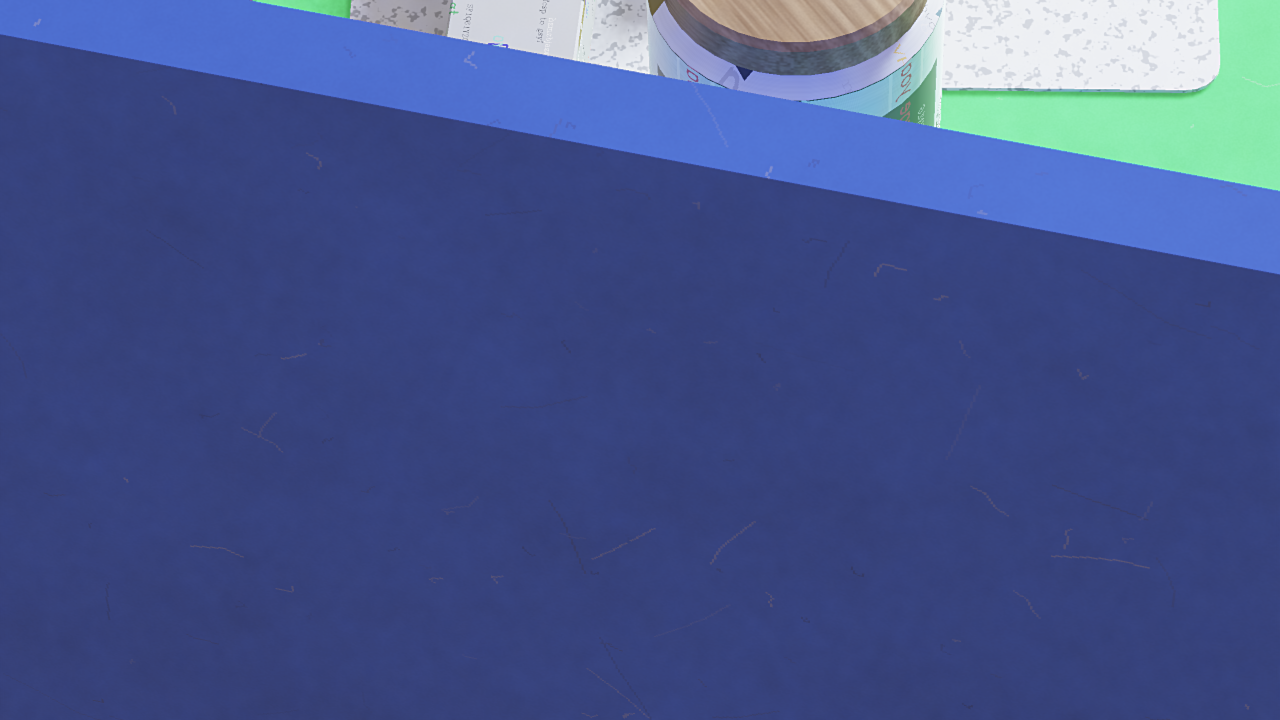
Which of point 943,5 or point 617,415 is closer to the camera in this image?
point 617,415

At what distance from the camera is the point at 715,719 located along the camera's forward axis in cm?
113.3

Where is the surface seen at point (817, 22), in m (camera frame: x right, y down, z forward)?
(0.050, -0.095, 1.339)

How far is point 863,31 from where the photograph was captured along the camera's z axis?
52.67 inches

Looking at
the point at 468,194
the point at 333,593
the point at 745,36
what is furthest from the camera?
the point at 745,36

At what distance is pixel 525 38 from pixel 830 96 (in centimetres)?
15.8

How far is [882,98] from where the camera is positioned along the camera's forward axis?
4.462 ft

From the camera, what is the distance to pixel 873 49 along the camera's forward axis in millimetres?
1345

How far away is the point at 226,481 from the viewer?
1.098 m

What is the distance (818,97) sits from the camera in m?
1.349

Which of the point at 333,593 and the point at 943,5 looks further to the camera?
the point at 943,5

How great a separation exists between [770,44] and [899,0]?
40 millimetres

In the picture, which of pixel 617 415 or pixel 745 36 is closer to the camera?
pixel 617 415

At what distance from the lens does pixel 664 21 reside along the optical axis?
1363mm

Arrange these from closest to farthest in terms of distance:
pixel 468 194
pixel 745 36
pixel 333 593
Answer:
pixel 468 194 < pixel 333 593 < pixel 745 36

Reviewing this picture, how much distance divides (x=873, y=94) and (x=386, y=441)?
330 mm

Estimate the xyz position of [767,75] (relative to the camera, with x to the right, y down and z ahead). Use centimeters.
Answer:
(3.6, -8.1, 134.8)

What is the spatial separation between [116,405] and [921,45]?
356 mm

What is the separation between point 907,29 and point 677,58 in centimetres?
6.7

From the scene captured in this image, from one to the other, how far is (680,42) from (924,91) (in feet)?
0.248

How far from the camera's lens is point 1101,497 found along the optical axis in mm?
1011

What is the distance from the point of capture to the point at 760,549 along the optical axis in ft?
3.488

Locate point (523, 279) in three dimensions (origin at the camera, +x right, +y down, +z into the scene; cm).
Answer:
(-2.5, -1.7, 99.7)
